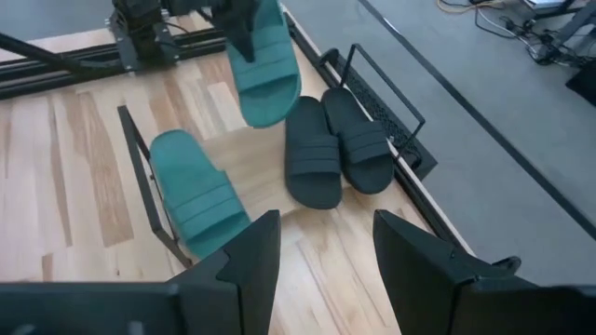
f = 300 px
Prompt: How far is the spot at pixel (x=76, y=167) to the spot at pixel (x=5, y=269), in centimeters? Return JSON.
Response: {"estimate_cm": 19.0}

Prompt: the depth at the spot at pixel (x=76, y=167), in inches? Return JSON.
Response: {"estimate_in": 22.1}

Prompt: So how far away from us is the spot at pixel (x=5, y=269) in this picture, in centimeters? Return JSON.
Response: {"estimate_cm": 46.0}

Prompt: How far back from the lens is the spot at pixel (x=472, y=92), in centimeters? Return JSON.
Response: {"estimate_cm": 208.8}

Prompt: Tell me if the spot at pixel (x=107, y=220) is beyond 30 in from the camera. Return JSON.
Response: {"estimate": false}

